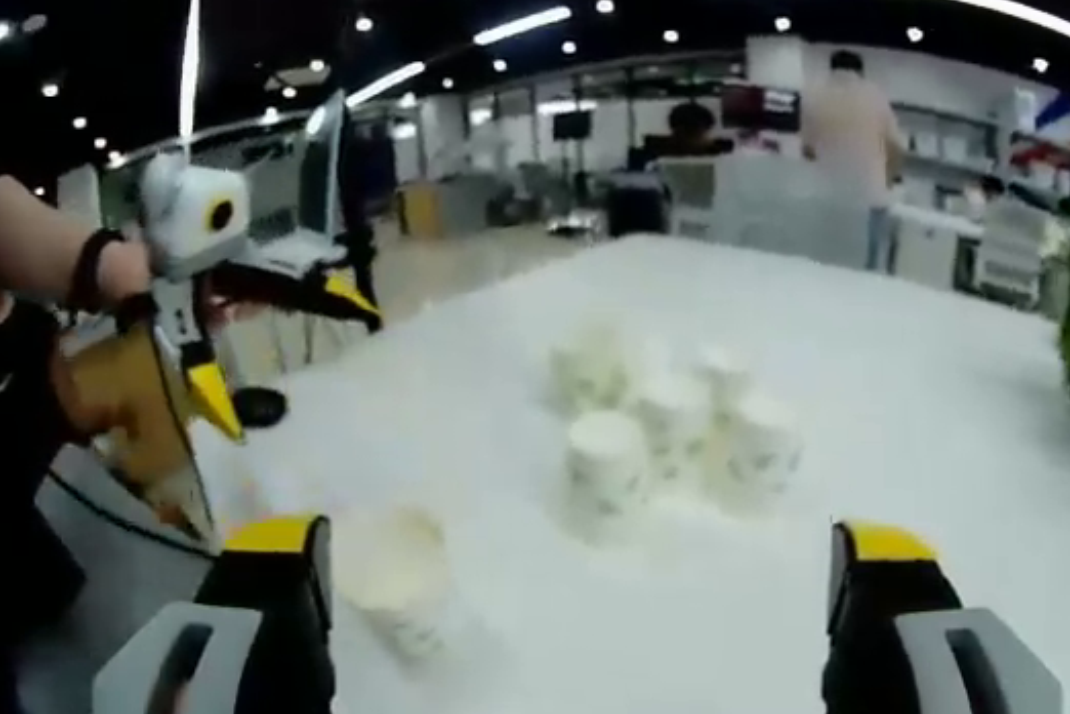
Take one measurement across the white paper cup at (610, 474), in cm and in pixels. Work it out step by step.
True span ≈ 5.2 cm
Edge pixels: (566, 474), (644, 474)
Span in pixels = 644 - 566 = 78 px
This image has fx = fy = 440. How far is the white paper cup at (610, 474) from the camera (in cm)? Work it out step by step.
Distance = focal length × true span / span in pixels = 440 × 5.2 / 78 = 29.3 cm
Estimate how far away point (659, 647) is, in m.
0.207
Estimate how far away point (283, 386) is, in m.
0.513
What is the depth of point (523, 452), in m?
0.391
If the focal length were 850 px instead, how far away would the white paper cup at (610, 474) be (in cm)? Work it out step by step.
Distance = focal length × true span / span in pixels = 850 × 5.2 / 78 = 56.7 cm
